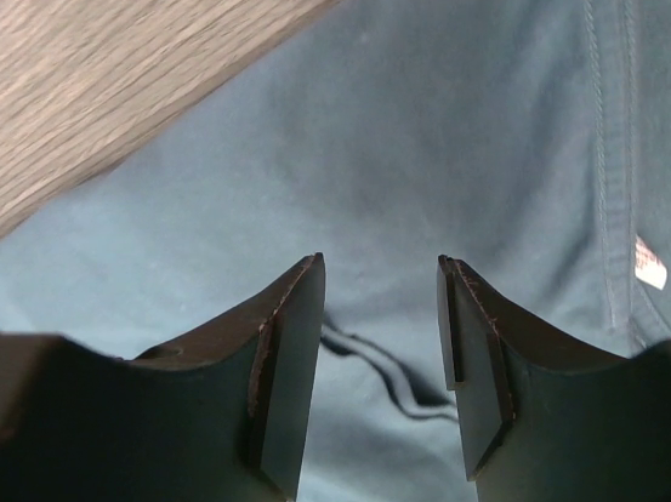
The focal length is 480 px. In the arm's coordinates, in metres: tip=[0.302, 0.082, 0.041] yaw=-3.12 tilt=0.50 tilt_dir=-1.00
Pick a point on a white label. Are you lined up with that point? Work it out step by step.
White label: at (650, 269)
Going straight down, the gripper lands at: (403, 232)
Offset right in the image ≈ 0.084 m
Offset up in the image ≈ -0.002 m
Image right, in the arm's axes = (cos(yaw), sin(yaw)) = (cos(-3.12), sin(-3.12)) = (-1.000, -0.022)
Image up, in the arm's axes = (-sin(yaw), cos(yaw)) = (0.022, -1.000)
Move = offset right · image right + offset up · image up = 0.084 · (-1.000, -0.022) + (-0.002) · (0.022, -1.000) = (-0.084, 0.000) m
Target = tip + move = (0.302, 0.082) + (-0.084, 0.000) = (0.218, 0.082) m
Length of the move = √((-0.084)² + 0.000²) = 0.084 m
Lined up (within 0.02 m)? 0.084 ≥ 0.02, so no
